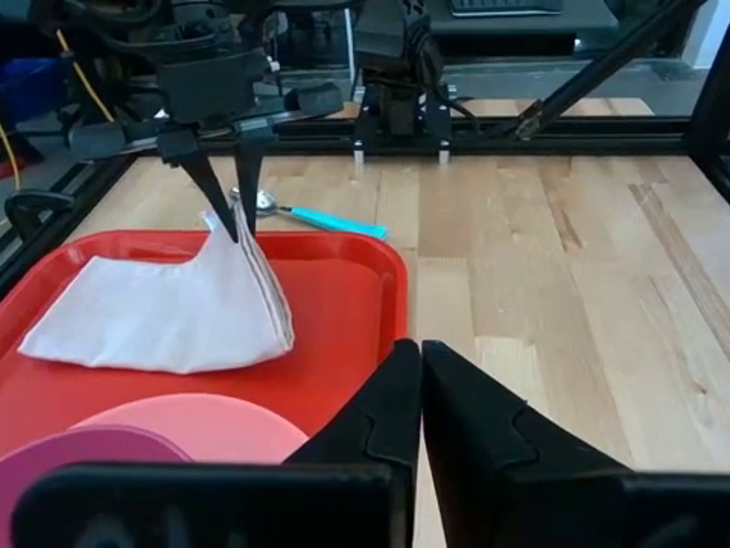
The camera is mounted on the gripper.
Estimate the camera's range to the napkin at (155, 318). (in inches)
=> 16.6 inches
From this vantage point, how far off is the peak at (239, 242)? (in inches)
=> 15.2 inches
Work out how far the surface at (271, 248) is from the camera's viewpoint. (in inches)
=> 19.0 inches
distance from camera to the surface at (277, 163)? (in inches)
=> 25.0 inches
